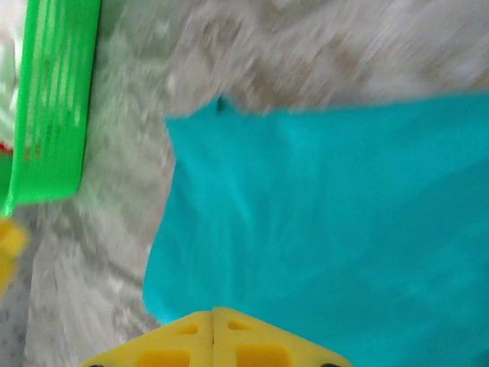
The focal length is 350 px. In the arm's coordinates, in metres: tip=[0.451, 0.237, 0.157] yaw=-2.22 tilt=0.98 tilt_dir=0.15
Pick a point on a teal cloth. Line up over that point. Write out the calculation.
Teal cloth: at (339, 225)
Where the gripper would land: (393, 290)
Error right in the picture ≈ -0.022 m
Error up in the picture ≈ 0.036 m
Picture right, in the arm's axes = (cos(yaw), sin(yaw)) = (cos(-2.22), sin(-2.22)) = (-0.605, -0.797)
Picture up, in the arm's axes = (-sin(yaw), cos(yaw)) = (0.797, -0.605)
Move = error right * picture right + error up * picture up = -0.022 * (-0.605, -0.797) + 0.036 * (0.797, -0.605) = (0.042, -0.004) m
Target = tip + move = (0.451, 0.237) + (0.042, -0.004) = (0.493, 0.233) m
Length of the move = sqrt(0.042^2 + (-0.004)^2) = 0.042 m
Lined up already (within 0.02 m)? 0.042 >= 0.02, so no
